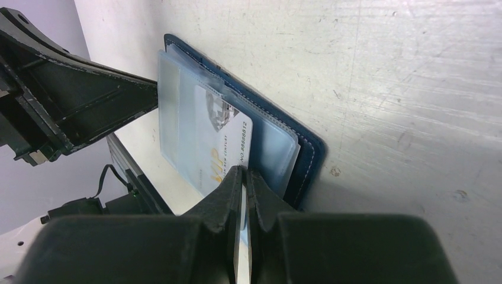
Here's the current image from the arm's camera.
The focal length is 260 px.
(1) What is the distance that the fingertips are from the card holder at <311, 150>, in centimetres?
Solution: 4.9 centimetres
